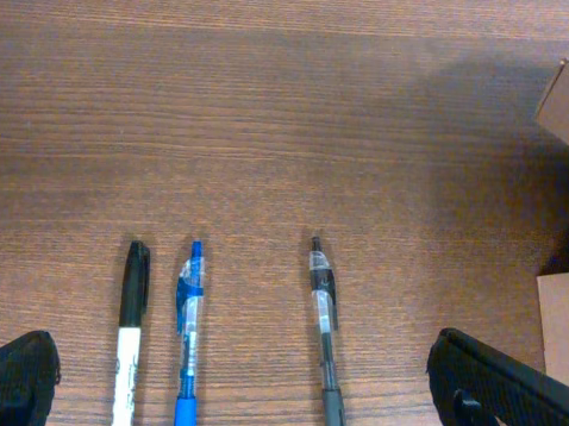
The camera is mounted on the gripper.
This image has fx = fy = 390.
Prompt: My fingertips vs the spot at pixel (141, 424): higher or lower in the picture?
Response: In the picture, the fingertips appear higher than the spot at pixel (141, 424).

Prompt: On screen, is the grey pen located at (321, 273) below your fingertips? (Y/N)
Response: N.

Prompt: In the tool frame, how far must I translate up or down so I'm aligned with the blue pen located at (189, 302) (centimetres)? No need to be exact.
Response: In gripper coordinates, the vertical correction needed to align with the blue pen located at (189, 302) is 7 centimetres down.

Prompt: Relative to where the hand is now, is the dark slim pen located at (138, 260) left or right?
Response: I'm going with left.

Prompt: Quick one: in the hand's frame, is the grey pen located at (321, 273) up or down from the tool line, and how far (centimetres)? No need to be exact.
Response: The gripper's vertical error to the grey pen located at (321, 273), expressed in its own frame, is 6 centimetres down.

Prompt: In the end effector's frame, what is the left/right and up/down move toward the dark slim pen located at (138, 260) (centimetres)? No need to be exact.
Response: Aligning the claw with the dark slim pen located at (138, 260) in the gripper's frame takes 7 centimetres left and 5 centimetres down.

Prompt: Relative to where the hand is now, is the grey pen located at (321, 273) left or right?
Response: I'm going with right.

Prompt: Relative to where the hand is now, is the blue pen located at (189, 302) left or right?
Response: I'm going with left.

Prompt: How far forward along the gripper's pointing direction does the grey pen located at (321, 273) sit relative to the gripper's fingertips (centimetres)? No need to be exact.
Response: The grey pen located at (321, 273) is 12 centimetres ahead.

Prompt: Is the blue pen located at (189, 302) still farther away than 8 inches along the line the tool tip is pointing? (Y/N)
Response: N

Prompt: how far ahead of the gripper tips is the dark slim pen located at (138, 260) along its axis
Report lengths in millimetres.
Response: Close to 124 millimetres.

